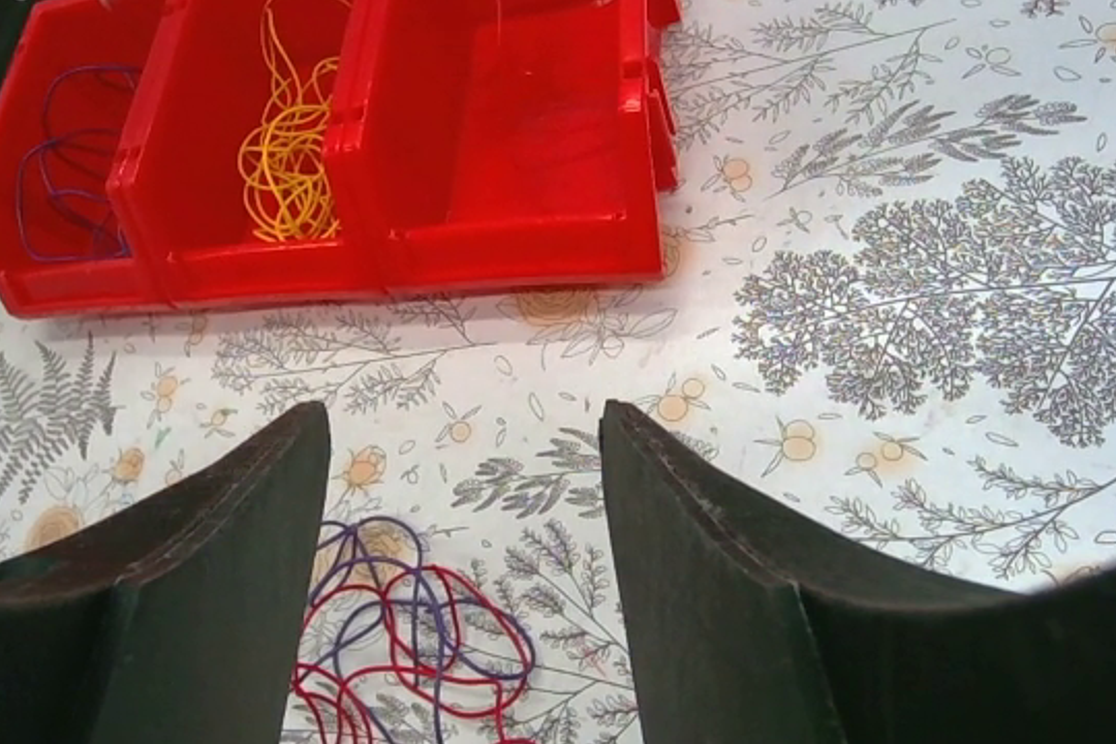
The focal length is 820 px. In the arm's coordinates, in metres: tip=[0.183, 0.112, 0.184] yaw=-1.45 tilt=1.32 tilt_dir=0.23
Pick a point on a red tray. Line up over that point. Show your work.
Red tray: pixel (499, 153)
Spot straight below the gripper: (660, 554)
Offset right in the image ≈ -0.058 m
Offset up in the image ≈ 0.189 m
Image right, in the arm's axes = (cos(yaw), sin(yaw)) = (cos(-1.45), sin(-1.45)) = (0.121, -0.993)
Image up, in the arm's axes = (-sin(yaw), cos(yaw)) = (0.993, 0.121)
Move = offset right · image right + offset up · image up = -0.058 · (0.121, -0.993) + 0.189 · (0.993, 0.121) = (0.181, 0.080) m
Goal = tip + move = (0.183, 0.112) + (0.181, 0.080) = (0.364, 0.192) m
Distance to move = √(0.181² + 0.080²) = 0.198 m
Lined up to begin with (within 0.02 m)? 0.198 ≥ 0.02, so no
